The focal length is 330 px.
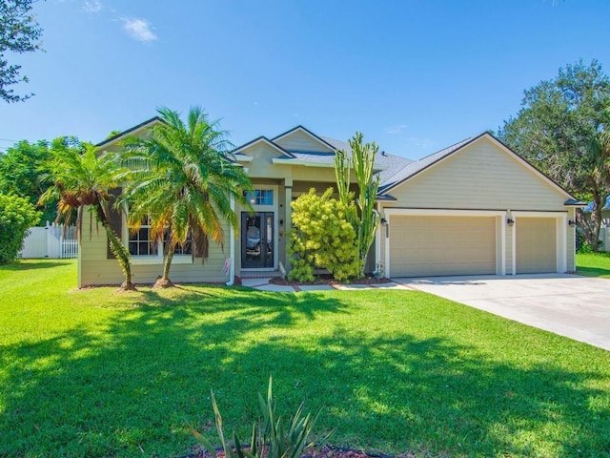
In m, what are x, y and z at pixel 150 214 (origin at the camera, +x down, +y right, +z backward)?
(-0.38, -3.95, -8.49)

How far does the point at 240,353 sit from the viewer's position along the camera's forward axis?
4859mm

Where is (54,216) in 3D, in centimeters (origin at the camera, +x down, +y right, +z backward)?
(-95, -1845, -2455)

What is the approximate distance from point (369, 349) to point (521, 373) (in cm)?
196

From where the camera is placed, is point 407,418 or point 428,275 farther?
point 428,275

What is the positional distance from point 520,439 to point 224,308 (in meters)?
5.99

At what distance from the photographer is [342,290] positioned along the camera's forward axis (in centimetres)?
987

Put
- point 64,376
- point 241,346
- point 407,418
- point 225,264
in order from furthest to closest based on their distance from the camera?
point 225,264
point 241,346
point 64,376
point 407,418

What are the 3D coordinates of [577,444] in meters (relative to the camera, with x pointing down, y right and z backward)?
(1.84, 2.33, -2.85)

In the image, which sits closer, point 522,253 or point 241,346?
point 241,346

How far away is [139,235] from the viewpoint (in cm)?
1078

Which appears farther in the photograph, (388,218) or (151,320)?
(388,218)

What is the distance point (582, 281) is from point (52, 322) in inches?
626

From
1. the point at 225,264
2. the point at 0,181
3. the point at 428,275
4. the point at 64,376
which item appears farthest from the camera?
the point at 0,181

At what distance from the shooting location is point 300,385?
386 centimetres

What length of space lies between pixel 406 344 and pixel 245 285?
643cm

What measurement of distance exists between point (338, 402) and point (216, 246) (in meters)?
8.36

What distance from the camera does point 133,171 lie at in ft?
28.7

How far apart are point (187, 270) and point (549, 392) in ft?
32.3

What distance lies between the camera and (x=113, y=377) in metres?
4.06

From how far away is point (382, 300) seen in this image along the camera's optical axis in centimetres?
853

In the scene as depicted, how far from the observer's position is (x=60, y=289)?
9.70m

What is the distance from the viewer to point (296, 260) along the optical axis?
1145 centimetres
